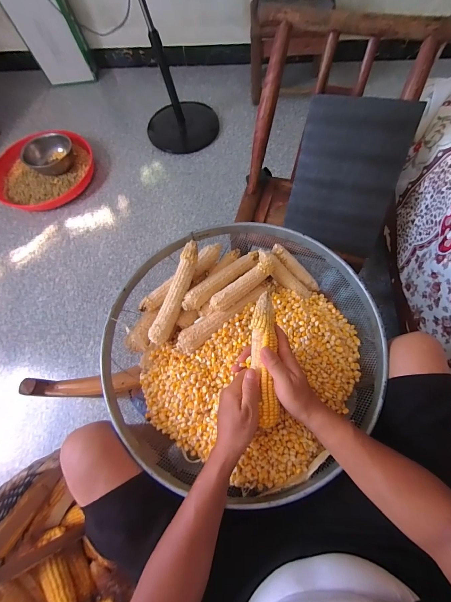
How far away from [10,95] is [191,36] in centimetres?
116.2

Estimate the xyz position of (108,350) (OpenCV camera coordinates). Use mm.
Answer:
(-212, 90, 502)

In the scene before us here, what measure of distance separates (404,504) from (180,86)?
198.1cm

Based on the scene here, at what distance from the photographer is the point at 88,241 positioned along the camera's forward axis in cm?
119.2

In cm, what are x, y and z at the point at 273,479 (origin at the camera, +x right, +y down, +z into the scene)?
(7.9, 28.5, 42.0)

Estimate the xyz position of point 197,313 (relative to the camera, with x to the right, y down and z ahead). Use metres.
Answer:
(-0.054, 0.025, 0.548)

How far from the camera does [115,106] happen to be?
1.579 metres

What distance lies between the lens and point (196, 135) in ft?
4.650

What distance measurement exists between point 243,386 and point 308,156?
0.605m

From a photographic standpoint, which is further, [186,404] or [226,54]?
[226,54]

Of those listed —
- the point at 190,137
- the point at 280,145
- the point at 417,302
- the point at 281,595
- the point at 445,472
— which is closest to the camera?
the point at 281,595

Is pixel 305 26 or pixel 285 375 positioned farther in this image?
pixel 305 26

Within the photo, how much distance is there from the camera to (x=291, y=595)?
30.8cm

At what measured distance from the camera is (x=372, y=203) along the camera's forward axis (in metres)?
0.641

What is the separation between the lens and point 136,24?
146.6 cm

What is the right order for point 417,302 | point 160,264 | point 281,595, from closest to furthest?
point 281,595 → point 417,302 → point 160,264

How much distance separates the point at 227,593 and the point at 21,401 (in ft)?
2.931

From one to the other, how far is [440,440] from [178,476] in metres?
0.412

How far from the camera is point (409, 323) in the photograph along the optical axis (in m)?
0.712

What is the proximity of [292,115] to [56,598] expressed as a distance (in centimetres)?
186.7

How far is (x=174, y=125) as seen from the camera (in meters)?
1.465

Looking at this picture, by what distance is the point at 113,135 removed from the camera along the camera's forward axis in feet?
4.727

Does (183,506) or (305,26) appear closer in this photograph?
(183,506)
